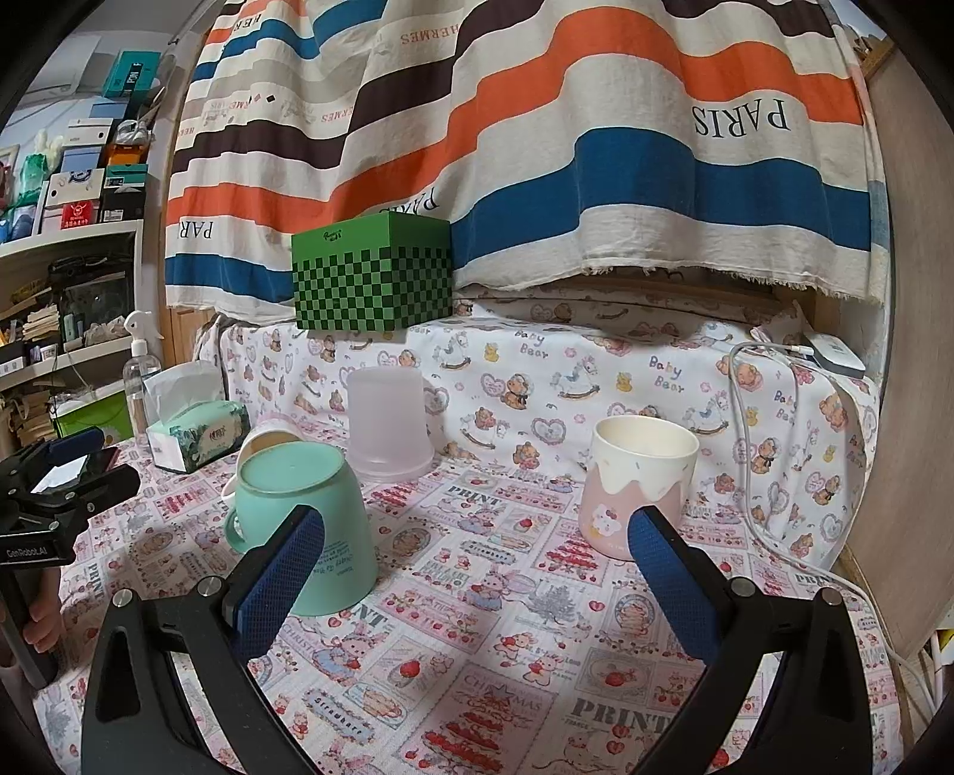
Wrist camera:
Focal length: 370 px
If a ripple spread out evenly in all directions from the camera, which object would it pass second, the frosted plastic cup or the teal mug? the frosted plastic cup
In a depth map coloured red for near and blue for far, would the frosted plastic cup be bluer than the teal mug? yes
